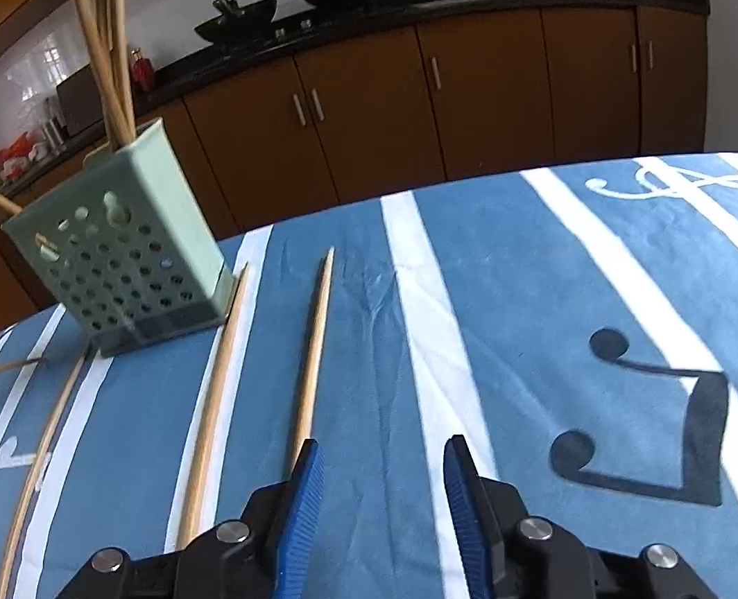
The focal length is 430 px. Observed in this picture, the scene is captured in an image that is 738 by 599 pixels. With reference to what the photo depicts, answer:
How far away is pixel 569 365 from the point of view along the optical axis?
0.197 meters

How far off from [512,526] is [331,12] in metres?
1.640

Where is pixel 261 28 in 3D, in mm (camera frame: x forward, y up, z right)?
(1292, 986, -390)

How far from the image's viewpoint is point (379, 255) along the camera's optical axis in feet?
1.029

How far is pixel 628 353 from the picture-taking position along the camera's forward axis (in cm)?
19.3

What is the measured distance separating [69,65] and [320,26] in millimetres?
1340

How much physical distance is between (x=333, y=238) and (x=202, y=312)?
0.121m

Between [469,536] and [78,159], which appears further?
[78,159]

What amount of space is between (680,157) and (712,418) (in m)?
0.339

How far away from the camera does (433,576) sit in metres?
0.136

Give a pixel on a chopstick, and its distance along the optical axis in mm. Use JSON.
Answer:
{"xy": [312, 377], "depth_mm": 231}

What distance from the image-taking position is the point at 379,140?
135.8cm

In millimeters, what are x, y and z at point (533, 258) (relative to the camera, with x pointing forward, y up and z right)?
(271, 29, 109)

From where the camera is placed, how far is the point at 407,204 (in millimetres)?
366

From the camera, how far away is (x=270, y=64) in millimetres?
1169

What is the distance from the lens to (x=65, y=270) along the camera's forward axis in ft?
0.825

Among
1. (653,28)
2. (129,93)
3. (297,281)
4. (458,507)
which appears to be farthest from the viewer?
(653,28)

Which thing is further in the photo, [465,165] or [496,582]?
[465,165]

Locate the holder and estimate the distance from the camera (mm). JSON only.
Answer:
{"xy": [130, 266], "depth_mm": 258}
